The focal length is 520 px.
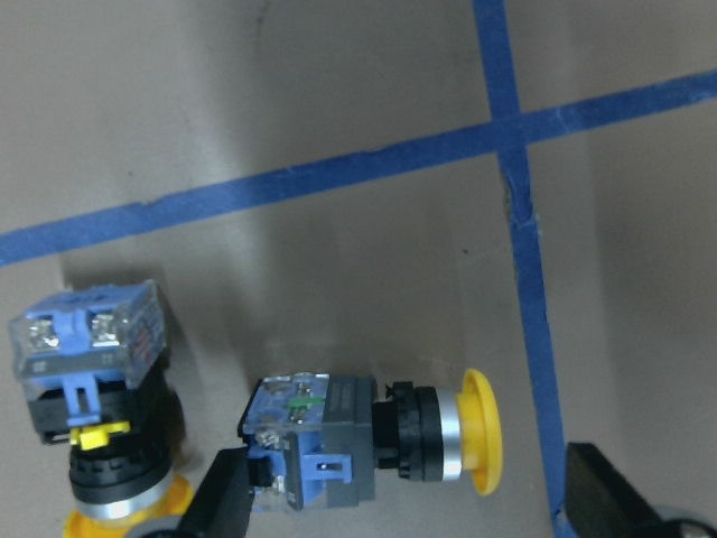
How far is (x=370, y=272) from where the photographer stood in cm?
17.9

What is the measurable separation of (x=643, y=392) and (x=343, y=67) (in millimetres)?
166

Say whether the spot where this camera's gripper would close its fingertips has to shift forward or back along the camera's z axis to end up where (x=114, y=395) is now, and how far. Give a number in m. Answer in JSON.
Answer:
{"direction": "back", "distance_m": 0.019}

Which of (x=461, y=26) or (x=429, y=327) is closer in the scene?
(x=461, y=26)

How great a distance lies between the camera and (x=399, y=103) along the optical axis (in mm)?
167

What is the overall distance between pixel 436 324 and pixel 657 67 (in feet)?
0.37

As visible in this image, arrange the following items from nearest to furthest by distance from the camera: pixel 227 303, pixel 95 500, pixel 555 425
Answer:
pixel 95 500, pixel 227 303, pixel 555 425

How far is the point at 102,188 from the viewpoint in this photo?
0.534 ft

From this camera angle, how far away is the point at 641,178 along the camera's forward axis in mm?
182

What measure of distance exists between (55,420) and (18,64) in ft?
0.34

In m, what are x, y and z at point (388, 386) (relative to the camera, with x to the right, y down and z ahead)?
(0.010, 0.042, 0.191)

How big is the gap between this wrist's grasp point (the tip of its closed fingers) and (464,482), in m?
0.06

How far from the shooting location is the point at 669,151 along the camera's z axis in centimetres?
18.1

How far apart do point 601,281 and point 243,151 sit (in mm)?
134

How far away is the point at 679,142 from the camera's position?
18.0 cm

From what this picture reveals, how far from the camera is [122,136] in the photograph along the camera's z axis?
0.16m

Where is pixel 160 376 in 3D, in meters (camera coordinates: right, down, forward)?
(-0.065, 0.034, 0.167)

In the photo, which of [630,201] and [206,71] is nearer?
[206,71]

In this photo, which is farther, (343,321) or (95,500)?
(343,321)

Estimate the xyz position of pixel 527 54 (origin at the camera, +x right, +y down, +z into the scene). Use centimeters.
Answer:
(5.3, -7.0, 16.8)

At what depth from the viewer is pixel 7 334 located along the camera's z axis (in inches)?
6.69

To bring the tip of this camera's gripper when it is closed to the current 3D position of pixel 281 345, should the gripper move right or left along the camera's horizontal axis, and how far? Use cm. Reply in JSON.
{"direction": "left", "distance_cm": 4.0}

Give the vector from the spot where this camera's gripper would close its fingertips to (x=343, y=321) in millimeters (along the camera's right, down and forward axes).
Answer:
(-19, -40, 22)

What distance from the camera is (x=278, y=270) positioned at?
17.5cm

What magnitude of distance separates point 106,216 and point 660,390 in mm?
212

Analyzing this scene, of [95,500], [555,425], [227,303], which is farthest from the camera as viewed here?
[555,425]

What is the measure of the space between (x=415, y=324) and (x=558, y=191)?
0.223 feet
